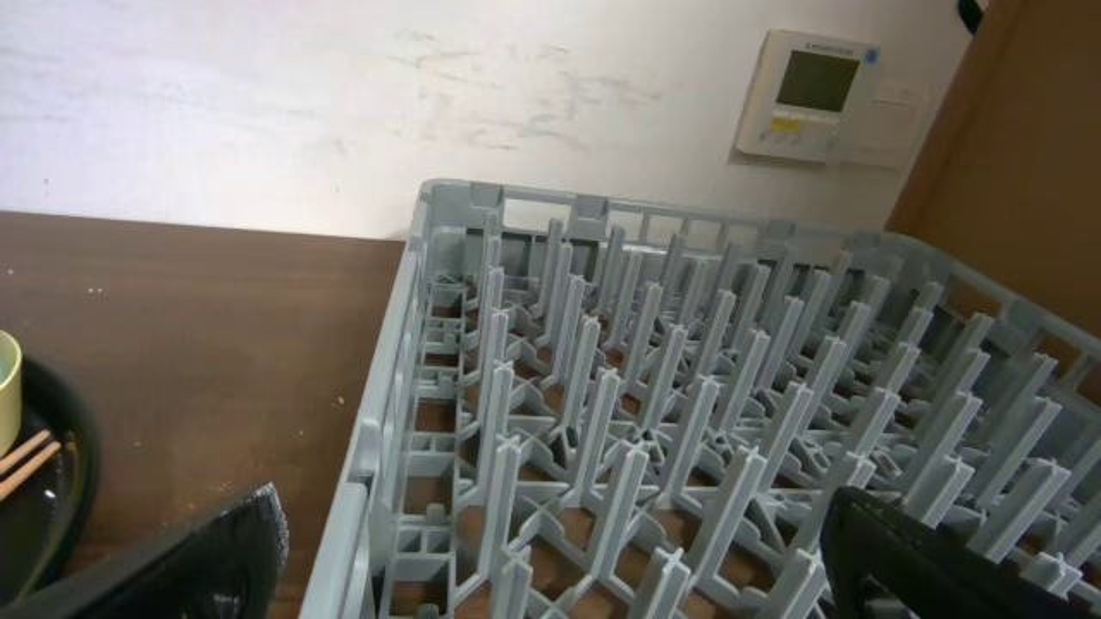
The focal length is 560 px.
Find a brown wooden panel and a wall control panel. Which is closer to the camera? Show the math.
Brown wooden panel: pixel (1033, 138), depth ≈ 51.8 cm
Wall control panel: pixel (809, 90), depth ≈ 58.2 cm
Comparison: 51.8 < 58.2
Closer to the camera: brown wooden panel
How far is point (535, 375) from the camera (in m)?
0.421
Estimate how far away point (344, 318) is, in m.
0.459
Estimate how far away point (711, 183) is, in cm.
62.2
